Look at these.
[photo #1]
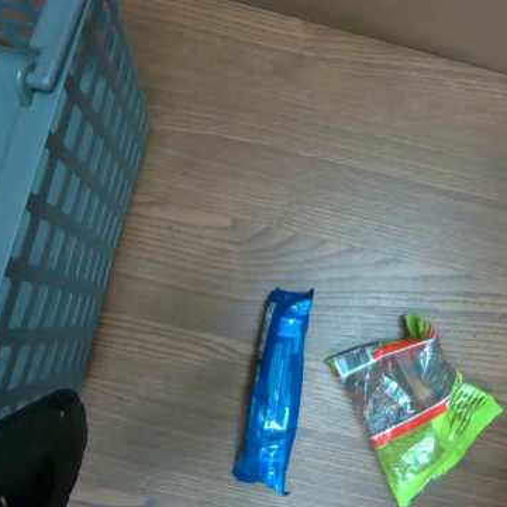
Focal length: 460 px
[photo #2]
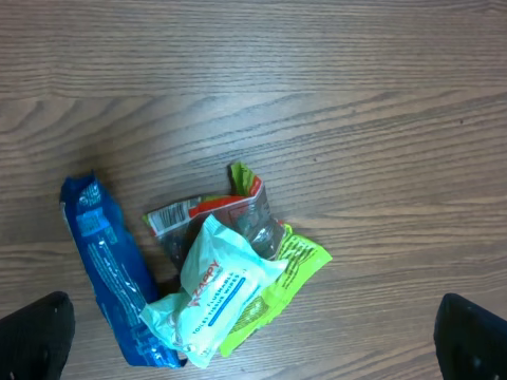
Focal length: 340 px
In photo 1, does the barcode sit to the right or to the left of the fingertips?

right

